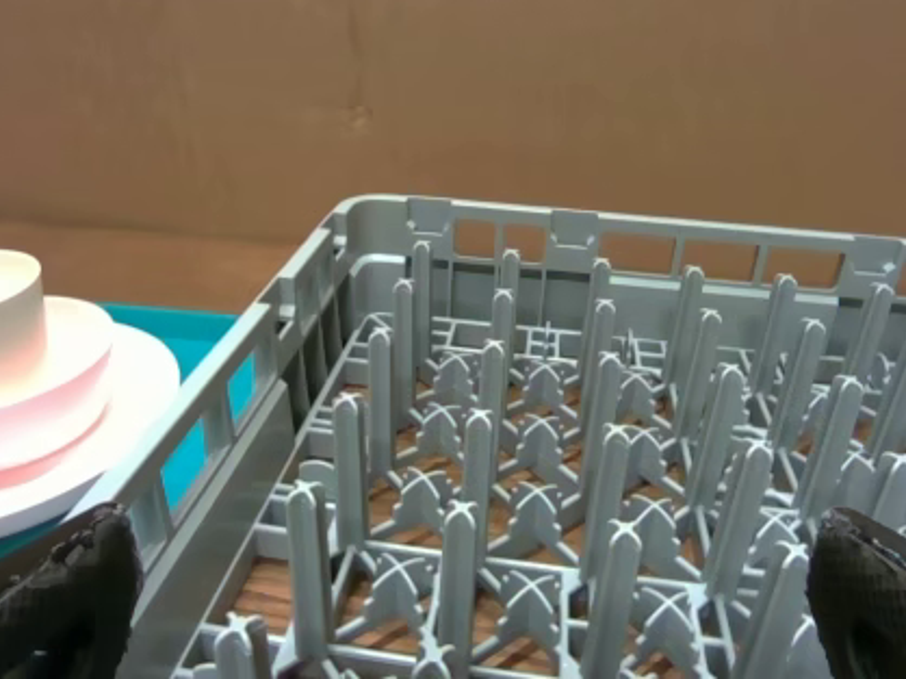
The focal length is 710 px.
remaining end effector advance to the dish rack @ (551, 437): 224 mm.
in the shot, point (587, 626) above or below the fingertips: Below.
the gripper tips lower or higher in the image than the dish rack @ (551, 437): Lower.
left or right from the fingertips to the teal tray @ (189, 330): Left.
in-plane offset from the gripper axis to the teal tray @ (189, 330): 195 mm left; 157 mm down.
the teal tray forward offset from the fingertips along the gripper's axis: 352 mm.
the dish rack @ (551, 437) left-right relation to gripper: Right.
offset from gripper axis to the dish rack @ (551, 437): 40 mm right; 149 mm down.
